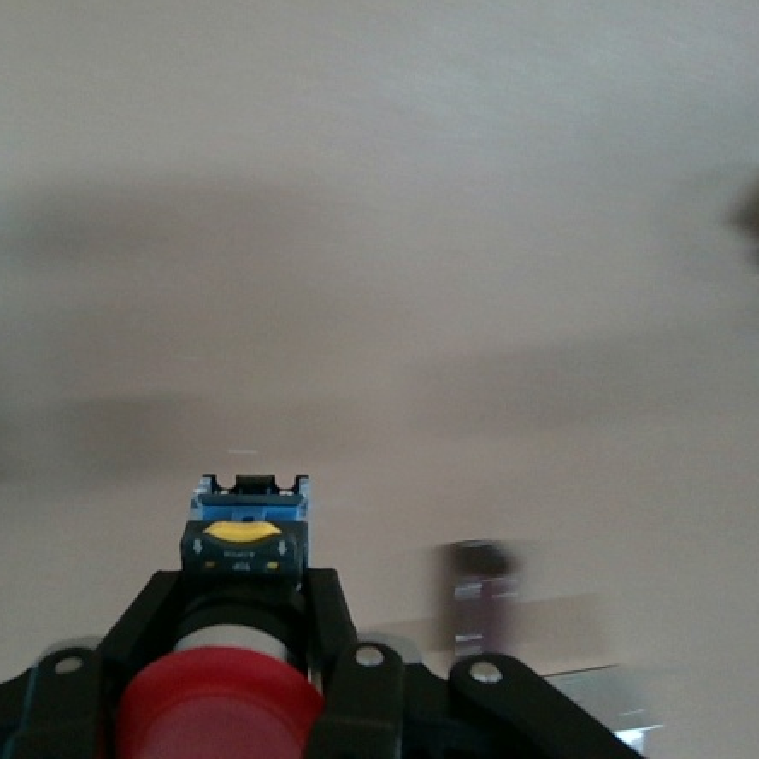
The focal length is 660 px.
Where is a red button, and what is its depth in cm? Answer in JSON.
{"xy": [216, 708], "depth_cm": 10.9}
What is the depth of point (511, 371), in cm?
29.7
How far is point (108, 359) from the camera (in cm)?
29.4
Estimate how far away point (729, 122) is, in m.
0.27
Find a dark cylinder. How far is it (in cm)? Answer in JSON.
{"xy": [479, 599], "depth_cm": 30.8}
